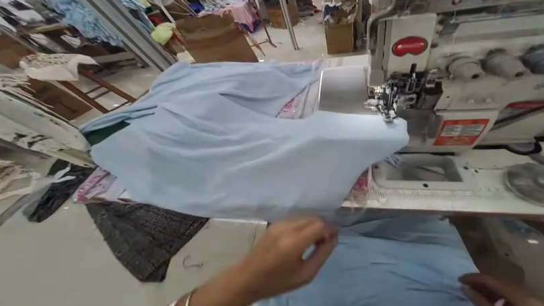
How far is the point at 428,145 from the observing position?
0.906 feet

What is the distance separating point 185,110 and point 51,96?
2401mm

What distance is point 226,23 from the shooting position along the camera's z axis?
62.93 inches

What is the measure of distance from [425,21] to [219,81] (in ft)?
1.34

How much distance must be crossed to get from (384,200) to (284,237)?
0.15m

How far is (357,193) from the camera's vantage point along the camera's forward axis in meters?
0.30

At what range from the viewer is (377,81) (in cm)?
21.0

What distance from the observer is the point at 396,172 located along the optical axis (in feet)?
1.09

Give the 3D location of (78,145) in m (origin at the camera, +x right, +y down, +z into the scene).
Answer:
(-0.373, -0.026, 0.482)

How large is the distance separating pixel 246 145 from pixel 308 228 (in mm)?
204

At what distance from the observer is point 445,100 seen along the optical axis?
0.679 ft

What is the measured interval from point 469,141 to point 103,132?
71.3 centimetres

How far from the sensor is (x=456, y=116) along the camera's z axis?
0.22 m

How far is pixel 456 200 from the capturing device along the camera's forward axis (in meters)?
0.26

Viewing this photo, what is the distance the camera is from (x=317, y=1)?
6.240ft

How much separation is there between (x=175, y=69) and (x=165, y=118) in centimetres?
23.9

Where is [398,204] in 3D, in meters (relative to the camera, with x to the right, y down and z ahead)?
(0.176, 0.094, 0.287)

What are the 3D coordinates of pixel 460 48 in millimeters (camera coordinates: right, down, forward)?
(186, -135, 164)
